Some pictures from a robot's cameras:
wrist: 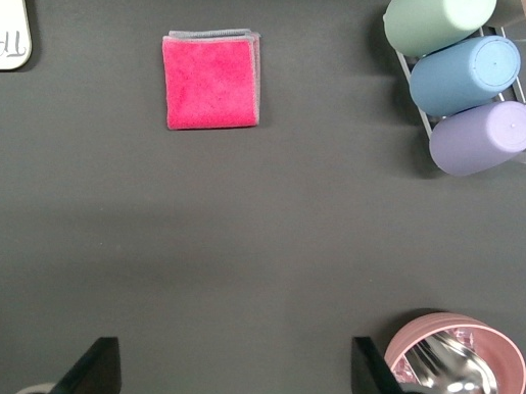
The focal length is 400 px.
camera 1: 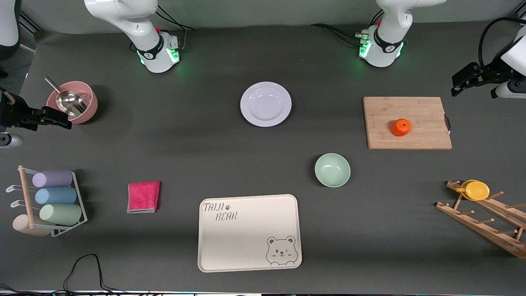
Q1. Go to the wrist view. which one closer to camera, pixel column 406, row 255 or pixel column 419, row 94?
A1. pixel column 419, row 94

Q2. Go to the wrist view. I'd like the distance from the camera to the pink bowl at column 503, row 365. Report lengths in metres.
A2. 0.566

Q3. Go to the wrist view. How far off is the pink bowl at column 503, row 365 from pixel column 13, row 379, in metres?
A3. 0.762

